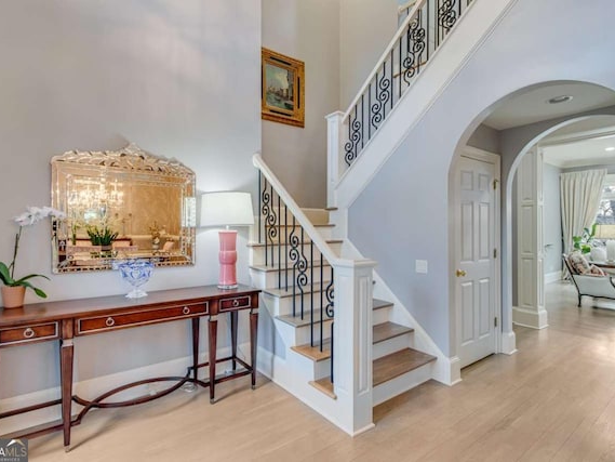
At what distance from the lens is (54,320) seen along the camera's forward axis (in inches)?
83.5

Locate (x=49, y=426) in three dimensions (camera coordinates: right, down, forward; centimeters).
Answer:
(-182, 138, 238)

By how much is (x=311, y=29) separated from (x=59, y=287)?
16.3ft

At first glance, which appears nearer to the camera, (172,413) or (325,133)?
(172,413)

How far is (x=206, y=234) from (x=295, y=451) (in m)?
1.96

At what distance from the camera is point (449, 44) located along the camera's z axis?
9.93 feet

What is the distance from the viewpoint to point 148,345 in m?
2.93

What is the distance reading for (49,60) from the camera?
2525mm

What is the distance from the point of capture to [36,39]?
248 cm

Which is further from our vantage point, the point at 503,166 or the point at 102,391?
the point at 503,166

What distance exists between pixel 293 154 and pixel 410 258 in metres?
2.60

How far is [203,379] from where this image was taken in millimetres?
3143

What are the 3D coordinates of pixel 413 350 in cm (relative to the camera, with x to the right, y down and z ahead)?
(103, 116, 332)

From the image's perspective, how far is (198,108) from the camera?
324cm

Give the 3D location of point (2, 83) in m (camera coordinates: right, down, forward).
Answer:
(-2.13, -1.03, 2.36)

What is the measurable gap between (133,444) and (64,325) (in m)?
0.91

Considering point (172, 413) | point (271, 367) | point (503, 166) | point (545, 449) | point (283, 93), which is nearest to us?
point (545, 449)

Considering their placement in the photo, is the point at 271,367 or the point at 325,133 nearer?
the point at 271,367

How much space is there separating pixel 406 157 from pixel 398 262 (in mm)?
1057

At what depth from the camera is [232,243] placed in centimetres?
311

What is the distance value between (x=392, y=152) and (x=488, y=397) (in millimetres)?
2378

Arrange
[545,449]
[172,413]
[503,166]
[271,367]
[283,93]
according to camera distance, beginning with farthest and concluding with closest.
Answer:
[283,93], [503,166], [271,367], [172,413], [545,449]

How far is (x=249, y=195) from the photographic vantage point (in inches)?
125
